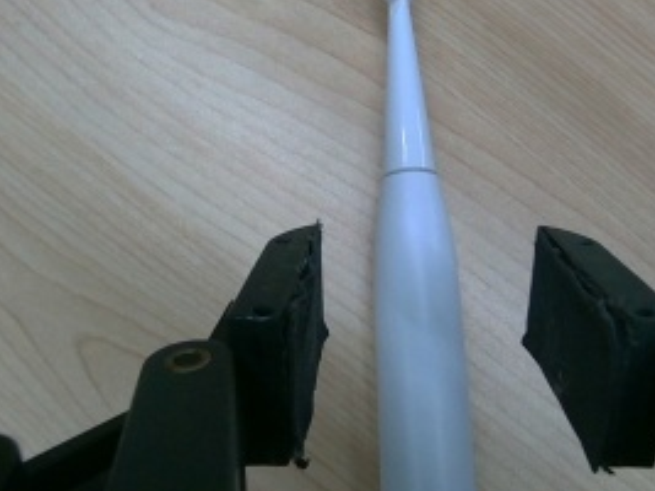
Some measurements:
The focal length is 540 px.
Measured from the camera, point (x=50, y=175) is 172 mm away.
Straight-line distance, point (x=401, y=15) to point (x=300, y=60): 36 mm.
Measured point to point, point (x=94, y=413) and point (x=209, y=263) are 53 mm apart.
